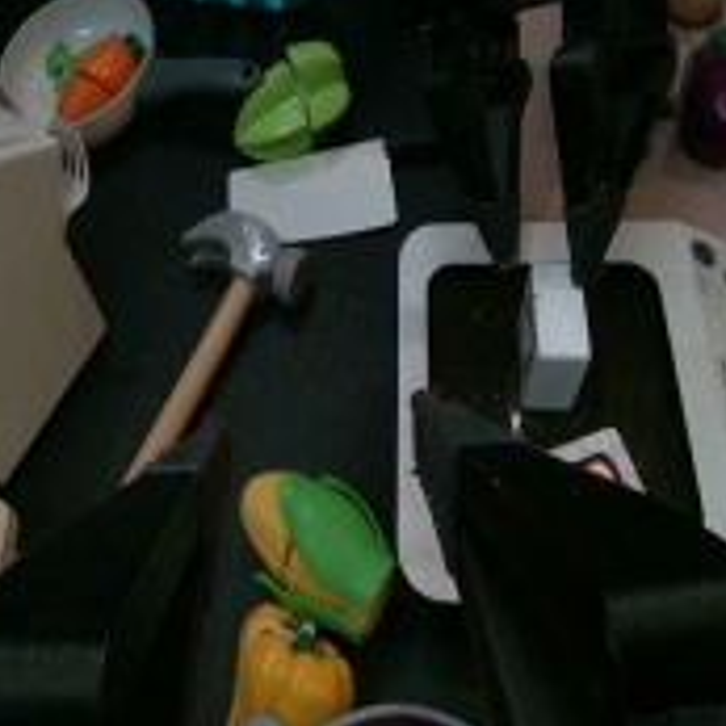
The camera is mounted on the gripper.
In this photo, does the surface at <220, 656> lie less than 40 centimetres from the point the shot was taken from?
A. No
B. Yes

B

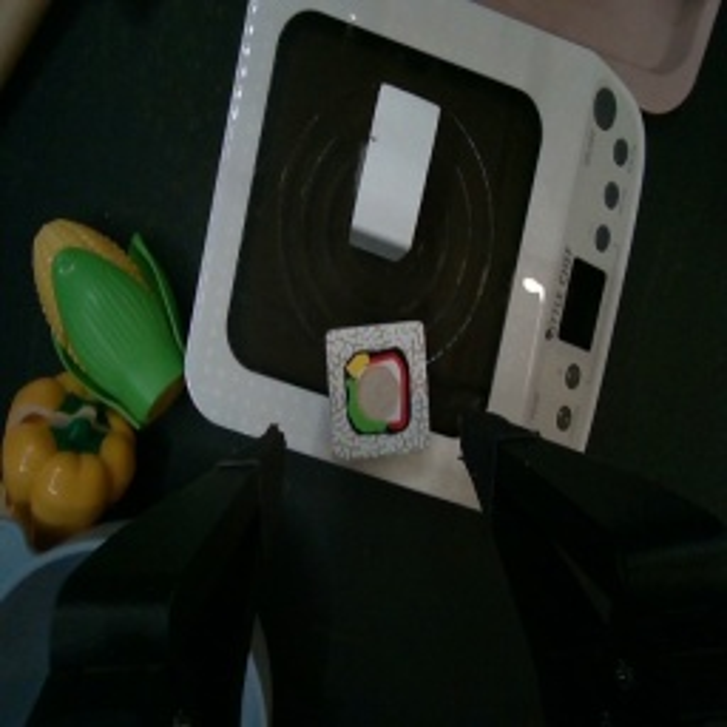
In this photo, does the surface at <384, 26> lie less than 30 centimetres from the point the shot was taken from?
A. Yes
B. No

A

